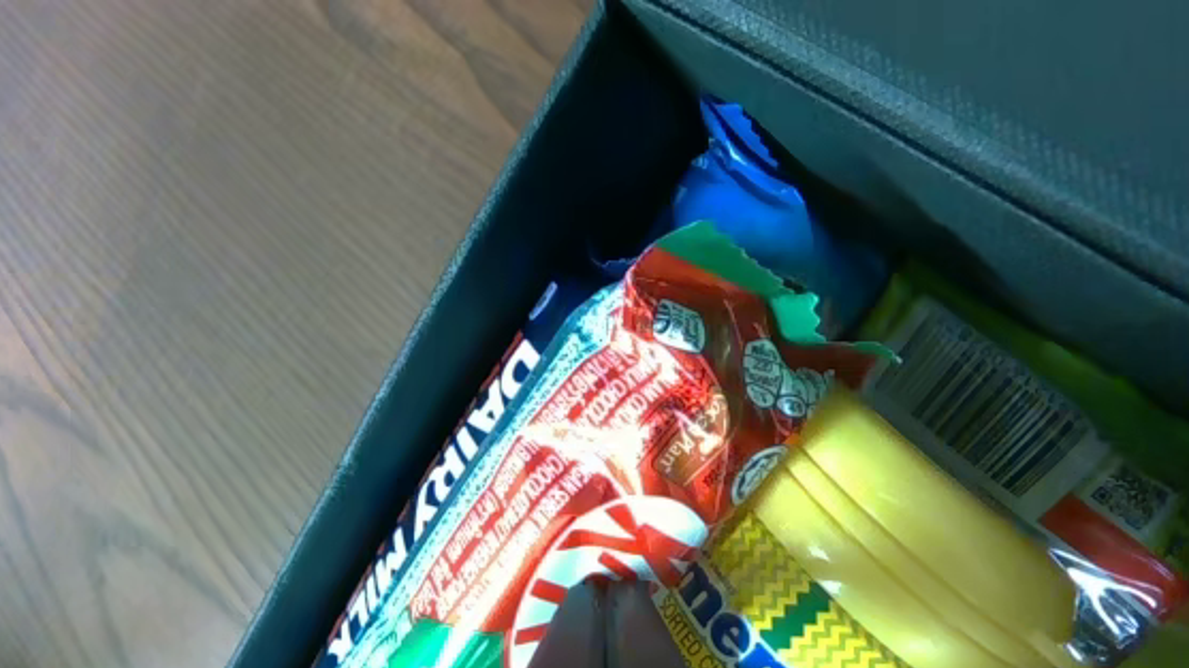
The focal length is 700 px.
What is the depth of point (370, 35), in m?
0.205
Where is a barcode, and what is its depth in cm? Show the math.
Location: (959, 385)
Opposite edges: (950, 447), (1013, 358)
Apparent size = sqrt((1013 - 950)**2 + (447 - 358)**2) = 109 px
Actual size ~ 1.8 cm
Depth = focal length * actual size / apparent size = 700 * 1.8 / 109 = 11.6 cm
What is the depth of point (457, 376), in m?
0.117
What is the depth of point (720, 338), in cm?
8.0
